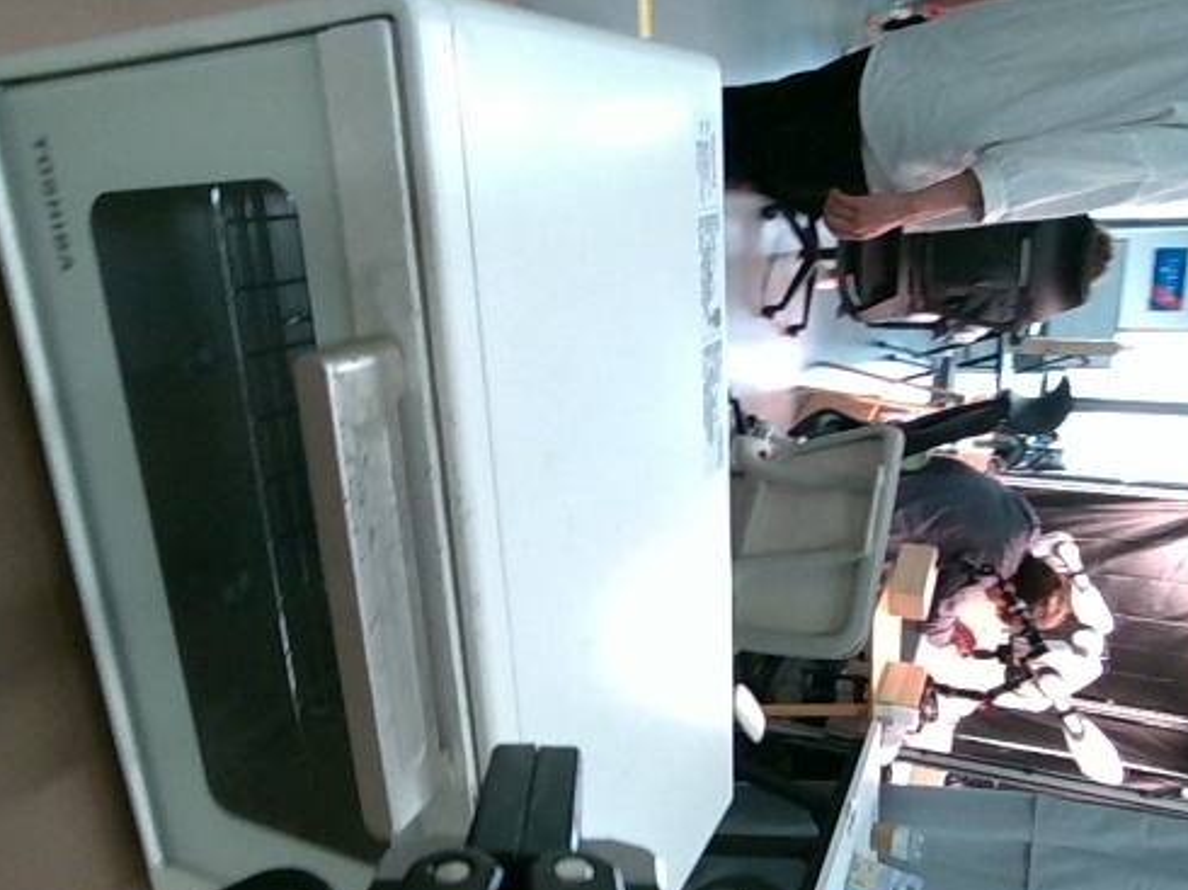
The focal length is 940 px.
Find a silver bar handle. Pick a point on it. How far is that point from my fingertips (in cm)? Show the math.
Where the fingertips would meet: at (548, 783), depth ≈ 15.5 cm
Silver bar handle: at (372, 583), depth ≈ 23.5 cm
Forward = object depth - fingertip depth = 23.5 - 15.5 = 8.0 cm
Right of the fingertips ≈ -4.9 cm
Down from the fingertips ≈ -2.3 cm
Straight-line distance = sqrt(forward^2 + right^2 + down^2) = sqrt(8.0^2 + (-4.9)^2 + (-2.3)^2) = 9.7 cm
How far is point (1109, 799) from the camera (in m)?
2.265
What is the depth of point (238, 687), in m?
0.385
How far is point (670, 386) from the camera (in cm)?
35.4
